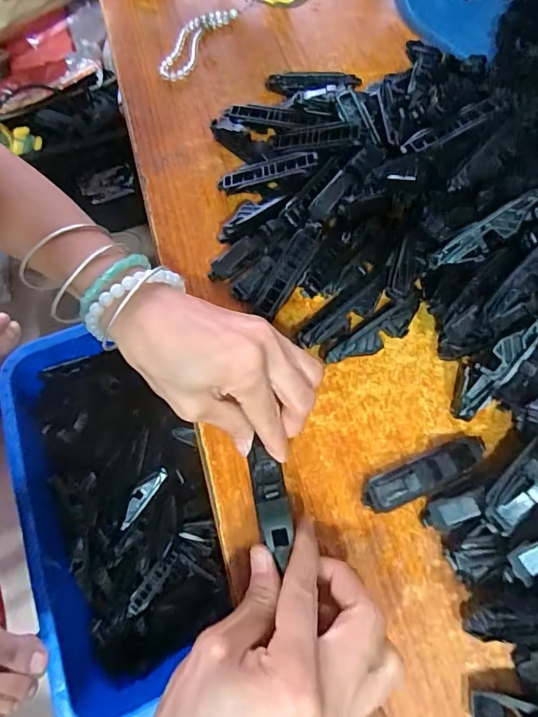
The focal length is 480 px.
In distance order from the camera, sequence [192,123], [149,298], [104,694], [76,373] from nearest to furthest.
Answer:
[149,298], [192,123], [104,694], [76,373]

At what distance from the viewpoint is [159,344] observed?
0.25 meters

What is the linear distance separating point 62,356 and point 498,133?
0.59m

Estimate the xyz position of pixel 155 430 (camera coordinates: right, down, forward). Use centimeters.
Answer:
(-15.7, 8.9, 67.7)

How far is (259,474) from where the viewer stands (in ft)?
1.00

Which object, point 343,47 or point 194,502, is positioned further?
point 194,502

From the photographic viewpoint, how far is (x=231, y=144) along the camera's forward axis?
36.5 centimetres

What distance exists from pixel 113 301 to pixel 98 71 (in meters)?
0.61

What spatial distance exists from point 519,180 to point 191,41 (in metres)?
0.30

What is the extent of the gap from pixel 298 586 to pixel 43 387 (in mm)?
517

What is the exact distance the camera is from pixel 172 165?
36.2 centimetres

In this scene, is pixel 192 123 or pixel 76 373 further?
pixel 76 373

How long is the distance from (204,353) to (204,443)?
0.09 metres

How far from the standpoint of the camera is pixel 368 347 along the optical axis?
326mm

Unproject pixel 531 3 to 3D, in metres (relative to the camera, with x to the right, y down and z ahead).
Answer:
(0.252, -0.338, 0.408)

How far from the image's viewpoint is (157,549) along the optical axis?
0.65 meters

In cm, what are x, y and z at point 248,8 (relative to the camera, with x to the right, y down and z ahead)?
(-2.0, -34.3, 40.5)

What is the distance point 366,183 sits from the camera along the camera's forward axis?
314 millimetres

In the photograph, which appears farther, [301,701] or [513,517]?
[513,517]

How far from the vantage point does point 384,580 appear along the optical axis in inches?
12.05

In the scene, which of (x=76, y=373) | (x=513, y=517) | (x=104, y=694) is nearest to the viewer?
(x=513, y=517)

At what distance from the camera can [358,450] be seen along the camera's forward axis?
32.3 cm

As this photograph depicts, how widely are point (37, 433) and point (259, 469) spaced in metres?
0.45
